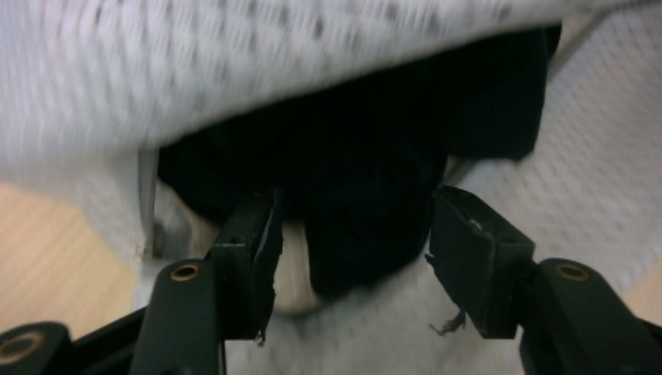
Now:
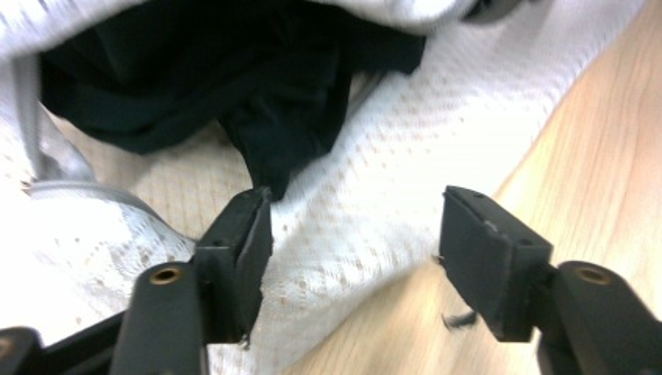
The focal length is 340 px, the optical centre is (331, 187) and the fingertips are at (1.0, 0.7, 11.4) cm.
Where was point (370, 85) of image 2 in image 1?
[473, 161]
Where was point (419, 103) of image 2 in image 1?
[523, 190]
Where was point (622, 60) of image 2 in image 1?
out of view
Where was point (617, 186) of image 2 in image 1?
out of view
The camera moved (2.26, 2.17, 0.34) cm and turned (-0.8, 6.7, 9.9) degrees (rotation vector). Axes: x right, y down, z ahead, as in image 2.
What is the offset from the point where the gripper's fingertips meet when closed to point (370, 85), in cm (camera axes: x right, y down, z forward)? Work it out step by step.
Same point in image 1: (473, 161)
Lens distortion: small
Without the rotation = (473, 161) rotated by (0.8, -6.7, -9.9) degrees = (422, 138)
Shift in y = 138 − 85 = 53 px
Pixels from centre = 138 − 187 = -49 px
Depth = (focal length × move down − pixels from centre × move ahead) / shift = (340 × 2.17 − (-49) × 0.34) / 53 = (737.8 − (-16.66)) / 53 = 754.46 / 53 = 14.2 cm
Right of the camera = (x − centre x) × depth / focal length = (370 − 331) × 14.2 / 340 = 1.6 cm
Down from the camera = (y − centre y) × depth / focal length = (85 − 187) × 14.2 / 340 = -4.3 cm
Offset = (right, down, depth) − fingertips = (1.6, -4.3, 14.2) − (1.0, 0.7, 11.4) = (0.6, -5.0, 2.8) cm
Between the fingers? no
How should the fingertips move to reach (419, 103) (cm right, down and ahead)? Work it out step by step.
Same point in image 1: (523, 190)
Lens distortion: small
Without the rotation = (523, 190) rotated by (0.8, -6.7, -9.9) degrees = (471, 157)
Shift in y = 157 − 103 = 54 px
Pixels from centre = 157 − 187 = -30 px
Depth = (focal length × move down − pixels from centre × move ahead) / shift = (340 × 2.17 − (-30) × 0.34) / 54 = (737.8 − (-10.2)) / 54 = 748 / 54 = 13.9 cm
Right of the camera = (x − centre x) × depth / focal length = (419 − 331) × 13.9 / 340 = 3.6 cm
Down from the camera = (y − centre y) × depth / focal length = (103 − 187) × 13.9 / 340 = -3.4 cm
Offset = (right, down, depth) − fingertips = (3.6, -3.4, 13.9) − (1.0, 0.7, 11.4) = (2.6, -4.1, 2.5) cm
Between the fingers? no
